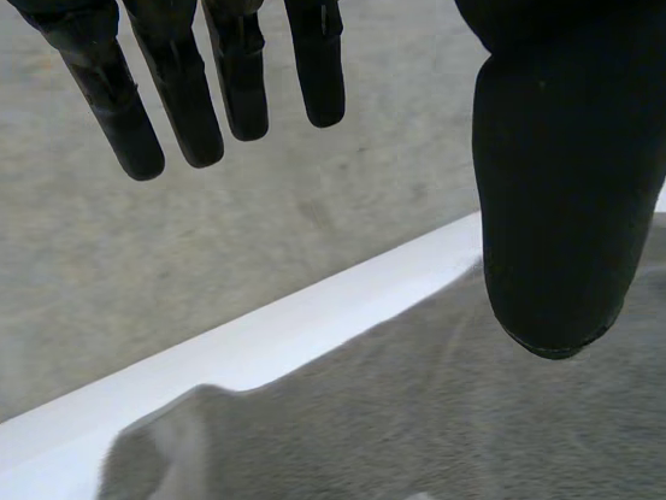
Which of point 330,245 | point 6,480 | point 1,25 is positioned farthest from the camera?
point 330,245

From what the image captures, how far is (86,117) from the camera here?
599 millimetres

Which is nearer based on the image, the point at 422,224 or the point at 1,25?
the point at 1,25

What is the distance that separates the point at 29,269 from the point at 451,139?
2.159ft

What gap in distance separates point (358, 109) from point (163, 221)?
1.109 feet

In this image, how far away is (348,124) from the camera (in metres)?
0.731

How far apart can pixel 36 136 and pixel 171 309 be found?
0.281 m

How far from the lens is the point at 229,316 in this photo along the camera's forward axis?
0.693m

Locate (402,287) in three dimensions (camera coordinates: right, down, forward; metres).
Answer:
(0.090, 0.049, 0.618)

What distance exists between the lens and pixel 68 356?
62.1 centimetres

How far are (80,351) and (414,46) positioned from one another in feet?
2.210

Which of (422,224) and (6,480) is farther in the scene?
(422,224)

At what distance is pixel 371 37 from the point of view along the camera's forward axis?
729 millimetres

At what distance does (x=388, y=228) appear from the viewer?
774mm

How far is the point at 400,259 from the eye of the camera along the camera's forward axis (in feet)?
2.362

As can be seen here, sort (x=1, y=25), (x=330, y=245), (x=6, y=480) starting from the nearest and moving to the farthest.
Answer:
(x=6, y=480) < (x=1, y=25) < (x=330, y=245)

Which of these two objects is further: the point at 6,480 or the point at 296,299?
the point at 296,299

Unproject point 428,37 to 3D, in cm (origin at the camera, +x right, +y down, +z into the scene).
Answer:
(15.3, -34.2, 76.3)

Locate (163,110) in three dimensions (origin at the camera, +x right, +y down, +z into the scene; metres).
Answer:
(-0.228, -0.188, 0.627)

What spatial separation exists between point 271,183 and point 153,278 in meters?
0.216

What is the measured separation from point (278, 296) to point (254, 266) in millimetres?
60

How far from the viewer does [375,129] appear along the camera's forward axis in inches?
29.45

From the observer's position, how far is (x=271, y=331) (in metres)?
0.612
